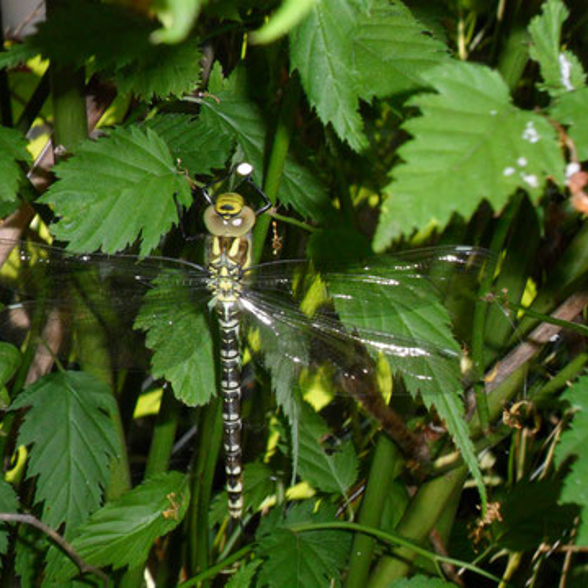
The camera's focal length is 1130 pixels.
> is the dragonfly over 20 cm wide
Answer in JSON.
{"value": false}
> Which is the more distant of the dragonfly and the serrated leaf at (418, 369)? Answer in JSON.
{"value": "dragonfly"}
